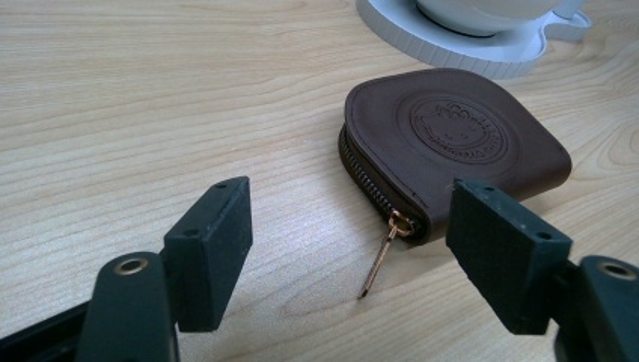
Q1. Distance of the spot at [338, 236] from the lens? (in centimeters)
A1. ~14.2 centimetres

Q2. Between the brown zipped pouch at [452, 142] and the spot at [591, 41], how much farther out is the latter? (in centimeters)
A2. ~19.3 centimetres

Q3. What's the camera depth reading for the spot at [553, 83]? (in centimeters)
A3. ~26.8 centimetres

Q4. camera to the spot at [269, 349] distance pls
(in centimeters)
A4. ~11.0 centimetres

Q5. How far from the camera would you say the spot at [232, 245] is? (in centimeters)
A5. ~8.3 centimetres

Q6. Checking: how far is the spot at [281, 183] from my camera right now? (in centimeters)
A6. ~15.4 centimetres

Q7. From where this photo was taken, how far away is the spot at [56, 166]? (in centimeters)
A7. ~13.6 centimetres

